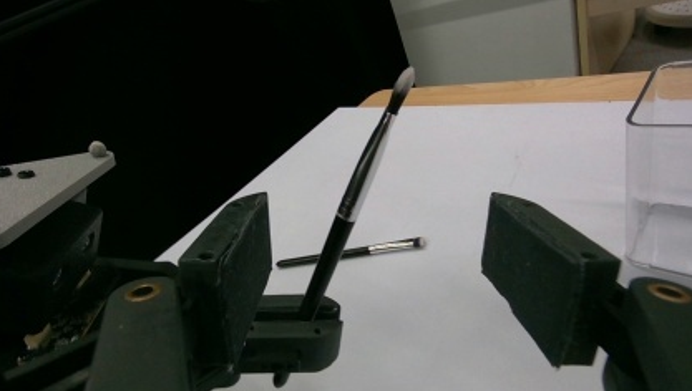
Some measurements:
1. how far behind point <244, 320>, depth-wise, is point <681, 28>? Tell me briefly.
In this image, point <681, 28> is behind point <244, 320> by roughly 1.355 m.
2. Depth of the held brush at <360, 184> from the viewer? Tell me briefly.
The estimated depth of the held brush at <360, 184> from the camera is 0.123 m.
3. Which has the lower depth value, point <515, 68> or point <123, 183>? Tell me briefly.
Of point <515, 68> and point <123, 183>, the one in front from the camera's view is point <123, 183>.
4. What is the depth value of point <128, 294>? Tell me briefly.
Point <128, 294> lies at roughly 0.063 m from the camera.
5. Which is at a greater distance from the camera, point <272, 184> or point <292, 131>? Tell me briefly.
Depth comparison of point <272, 184> and point <292, 131>: the farther is point <292, 131>.
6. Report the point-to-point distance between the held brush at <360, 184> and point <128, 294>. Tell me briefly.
Measured in 3D, the distance from the held brush at <360, 184> to point <128, 294> is 0.077 m.
